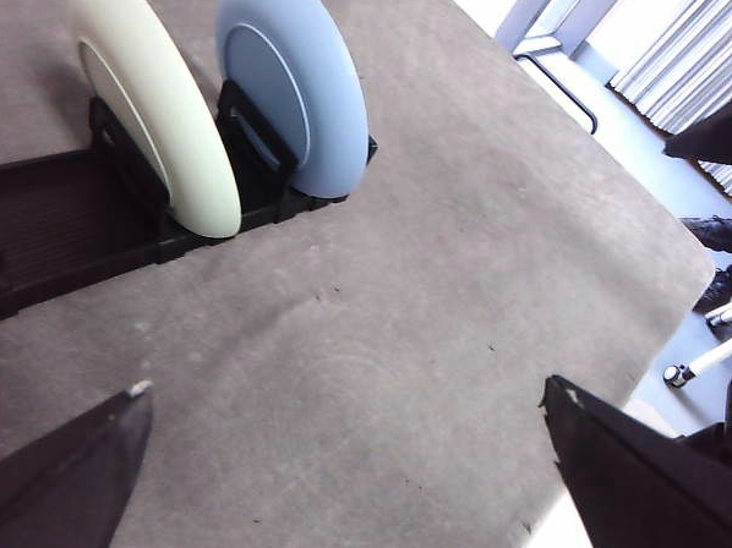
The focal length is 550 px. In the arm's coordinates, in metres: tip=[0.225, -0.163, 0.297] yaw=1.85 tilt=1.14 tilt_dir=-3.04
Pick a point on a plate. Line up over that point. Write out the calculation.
Plate: at (135, 66)
Going straight down, the gripper lands: below the picture
Gap right in the picture: about -0.097 m
Gap up in the picture: about 0.227 m
Picture right, in the arm's axes = (cos(yaw), sin(yaw)) = (cos(1.85), sin(1.85)) = (-0.276, 0.961)
Picture up, in the arm's axes = (-sin(yaw), cos(yaw)) = (-0.961, -0.276)
Move = gap right * picture right + gap up * picture up = -0.097 * (-0.276, 0.961) + 0.227 * (-0.961, -0.276) = (-0.191, -0.156) m
Goal = tip + move = (0.225, -0.163) + (-0.191, -0.156) = (0.034, -0.319) m
Distance to move = sqrt((-0.191)^2 + (-0.156)^2) = 0.247 m
Lined up to begin with (within 0.02 m)? 0.247 >= 0.02, so no
